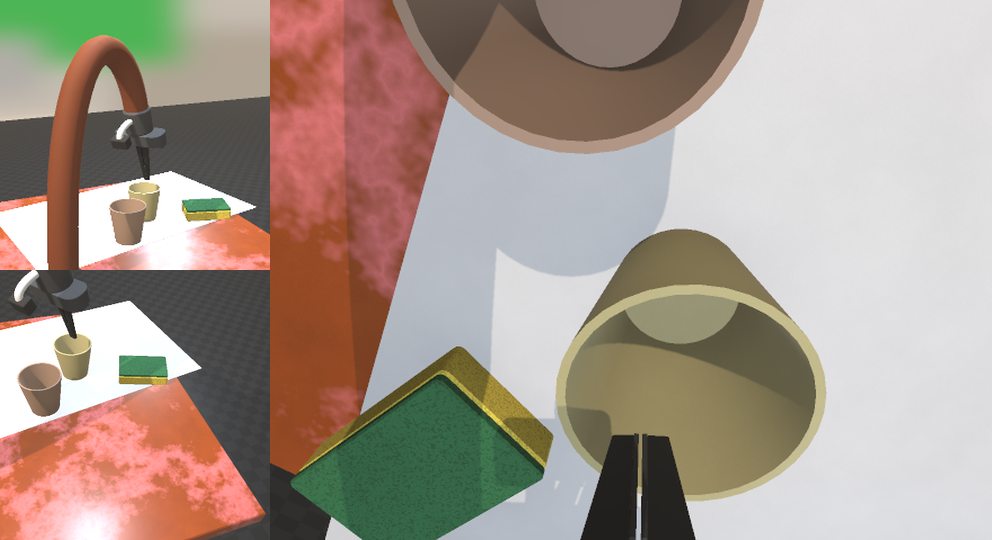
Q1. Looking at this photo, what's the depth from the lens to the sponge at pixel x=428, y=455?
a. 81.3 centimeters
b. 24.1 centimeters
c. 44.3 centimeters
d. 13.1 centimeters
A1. b

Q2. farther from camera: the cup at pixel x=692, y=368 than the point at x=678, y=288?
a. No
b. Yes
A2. b

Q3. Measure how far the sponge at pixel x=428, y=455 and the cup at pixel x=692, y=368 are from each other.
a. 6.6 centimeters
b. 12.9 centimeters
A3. b

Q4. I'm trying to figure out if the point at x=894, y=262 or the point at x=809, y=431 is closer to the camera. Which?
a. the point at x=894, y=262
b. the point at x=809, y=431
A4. b

